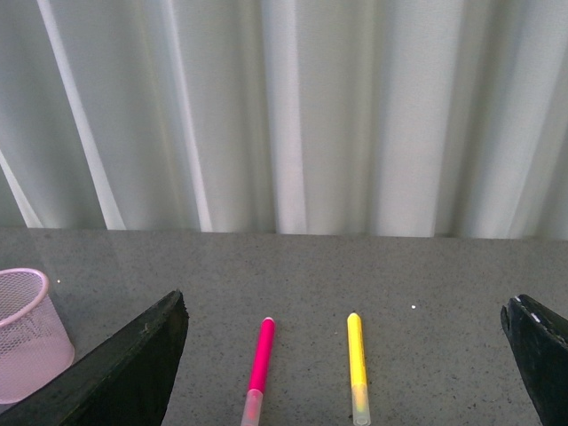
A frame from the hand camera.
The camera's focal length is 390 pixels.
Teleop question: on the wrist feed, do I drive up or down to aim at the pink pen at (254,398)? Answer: down
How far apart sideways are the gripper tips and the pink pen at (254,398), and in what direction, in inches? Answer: left by 2.4 in
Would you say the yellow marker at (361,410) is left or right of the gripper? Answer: right
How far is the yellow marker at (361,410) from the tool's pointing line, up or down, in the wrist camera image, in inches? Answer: down by 10.2 in
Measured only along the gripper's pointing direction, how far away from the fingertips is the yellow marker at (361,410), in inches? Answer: around 5.8 in
